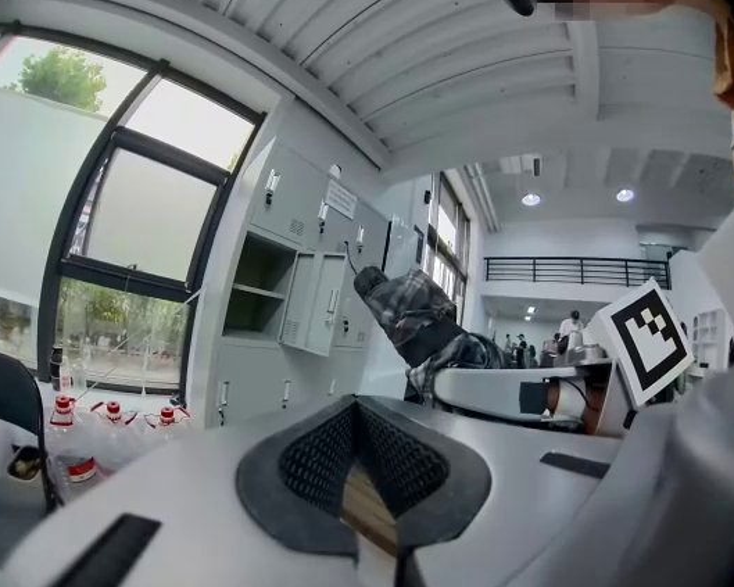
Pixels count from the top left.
Looking through the camera, the spot at (401, 229) is about 1.64 m away.
Looking through the camera, the spot at (390, 246) is about 1.53 m away.
Looking through the camera, the spot at (429, 260) is about 3.77 m away.
